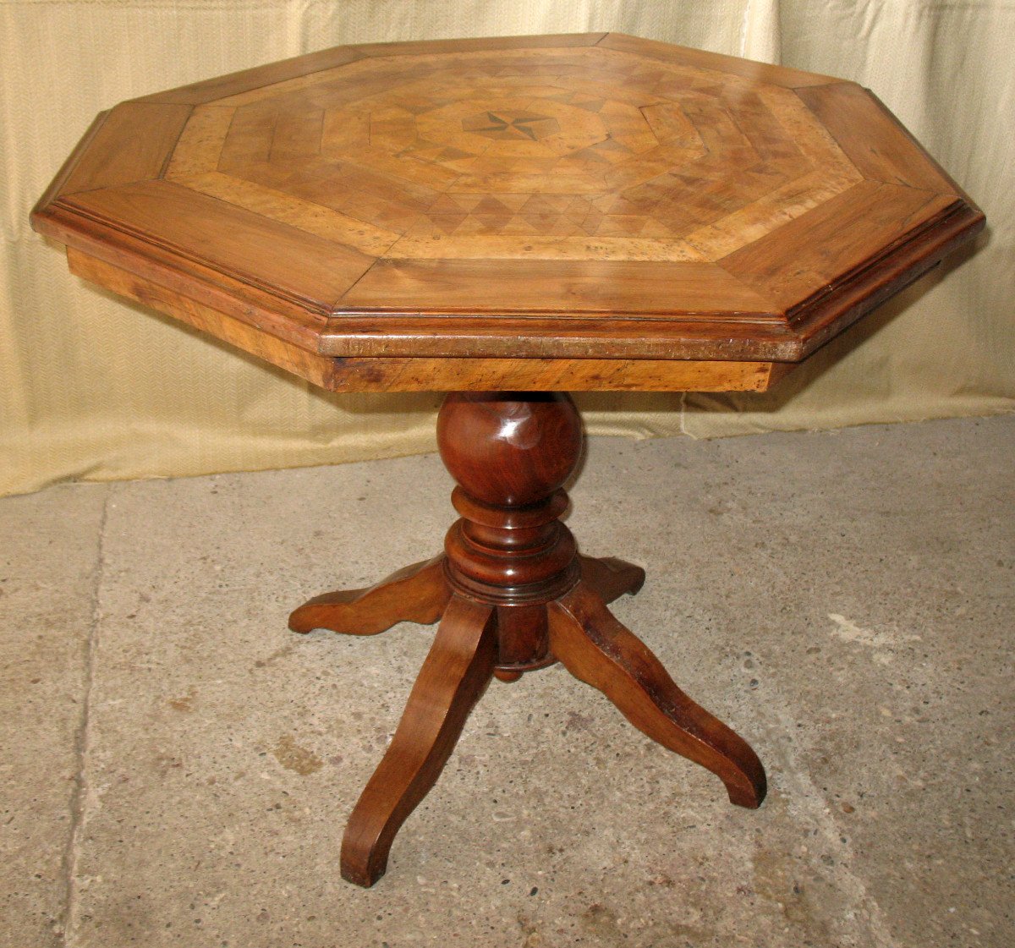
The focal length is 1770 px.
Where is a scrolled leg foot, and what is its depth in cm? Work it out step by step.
Position in the image: (422, 737)
Edges: (351, 881), (485, 607)
Size in the image = sqrt((485 - 351)**2 + (881 - 607)**2) = 305 px
Physical size ~ 35.2 cm
Depth = focal length * physical size / size in the image = 1770 * 35.2 / 305 = 204.3 cm
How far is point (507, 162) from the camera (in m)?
1.904
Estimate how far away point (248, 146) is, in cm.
193.5
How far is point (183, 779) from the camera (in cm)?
210.6
